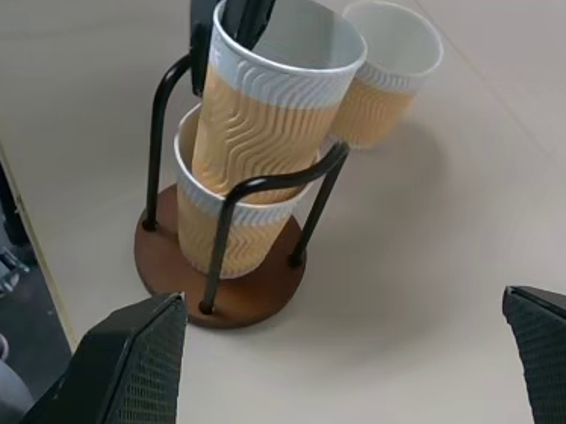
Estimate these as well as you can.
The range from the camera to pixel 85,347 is 7.8cm.
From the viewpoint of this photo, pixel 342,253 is 38.2cm away.
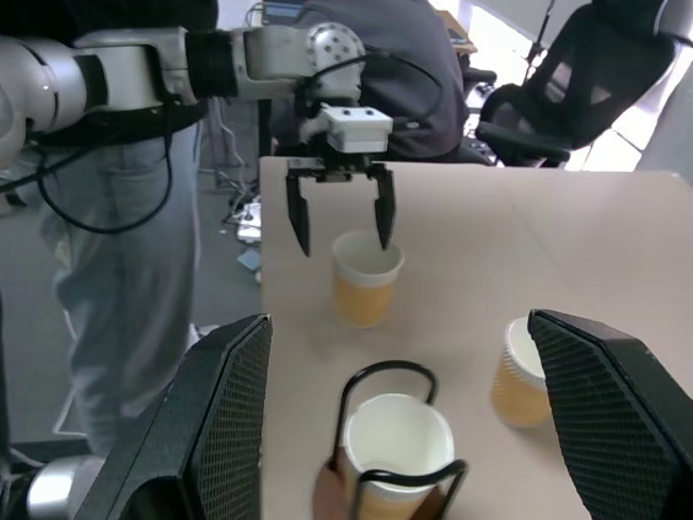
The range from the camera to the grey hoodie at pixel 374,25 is 100.0cm.
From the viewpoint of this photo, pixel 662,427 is 6.4cm away.
